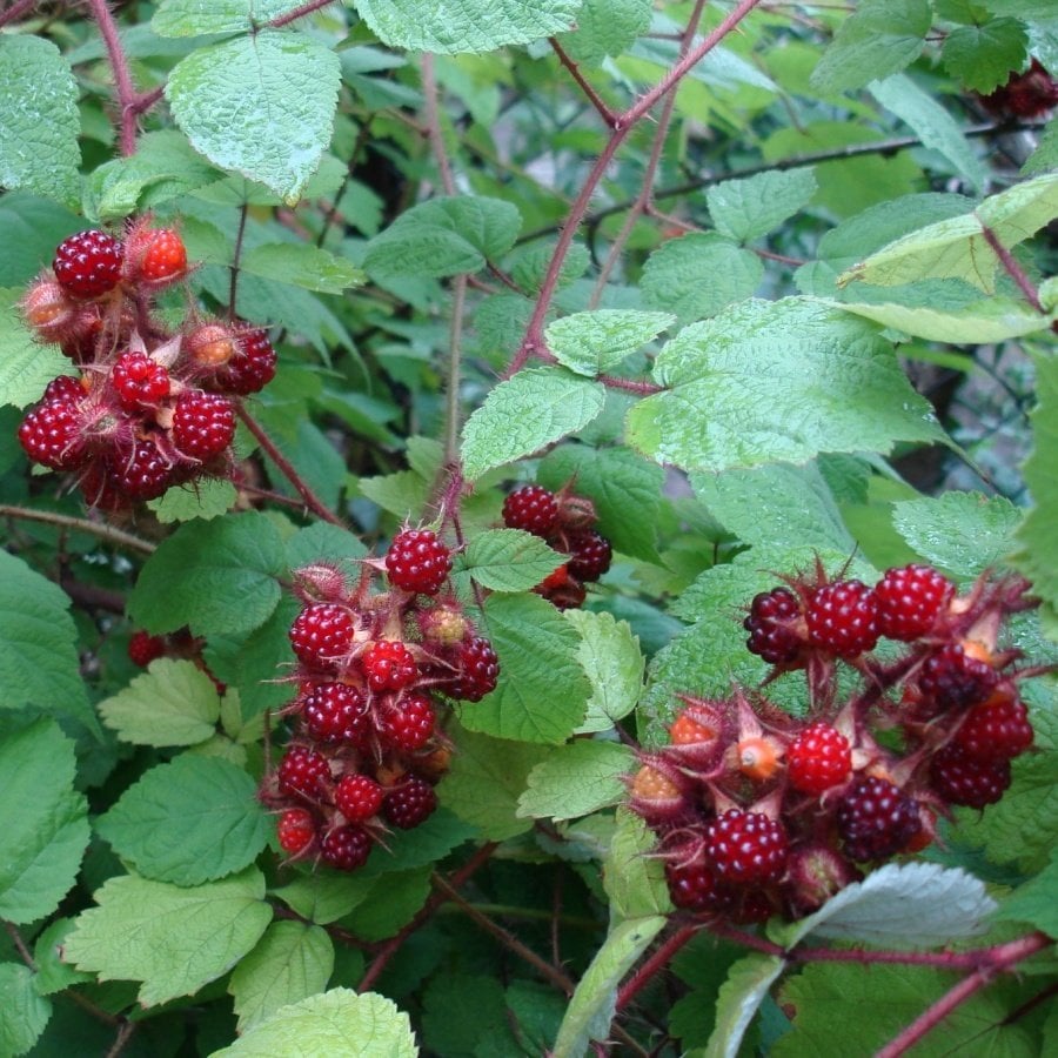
From this photo, how wide is the berry cluster at [830, 759]? Roughly is fine. 2 inches
Camera-to-raspberry at [876, 819] range? Roughly is fine. 11 inches
The berry cluster at [830, 759]: how long? Roughly is fine. 3 inches
